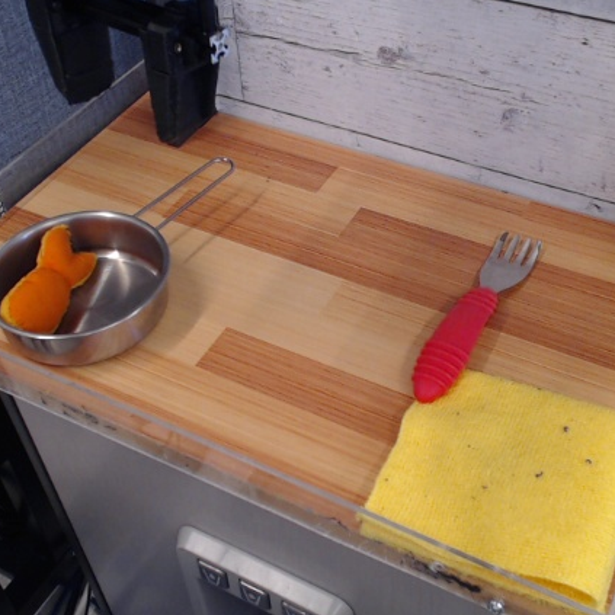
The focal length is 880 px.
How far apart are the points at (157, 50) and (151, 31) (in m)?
0.007
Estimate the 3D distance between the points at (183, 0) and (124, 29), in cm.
3.2
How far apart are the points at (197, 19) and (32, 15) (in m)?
0.081
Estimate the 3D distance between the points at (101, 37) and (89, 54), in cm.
0.9
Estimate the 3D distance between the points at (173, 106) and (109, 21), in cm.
4.4
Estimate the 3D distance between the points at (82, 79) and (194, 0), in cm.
7.8
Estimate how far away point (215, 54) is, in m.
0.321
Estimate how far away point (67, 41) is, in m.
0.359
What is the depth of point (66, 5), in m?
0.350
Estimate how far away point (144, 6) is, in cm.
33.4
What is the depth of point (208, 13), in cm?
31.2
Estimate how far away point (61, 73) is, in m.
0.363
